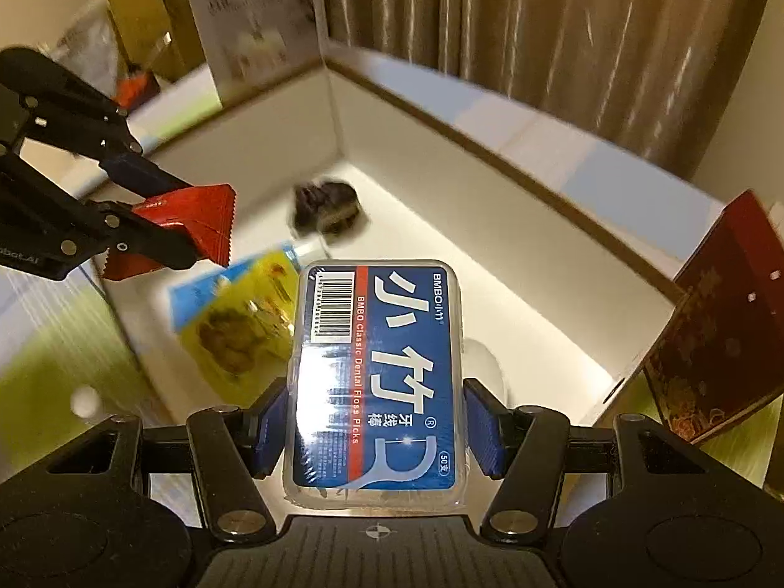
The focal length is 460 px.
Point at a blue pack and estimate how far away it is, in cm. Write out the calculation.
Location: (376, 426)
Endpoints: (290, 383), (461, 384)
Size in pixels = √((461 − 290)² + (384 − 383)²) = 171 px
True size ≈ 4.8 cm
Distance from the camera = focal length × true size / size in pixels = 460 × 4.8 / 171 = 12.9 cm
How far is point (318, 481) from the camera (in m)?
0.111
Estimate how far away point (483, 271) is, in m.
0.367
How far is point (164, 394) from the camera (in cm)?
32.0
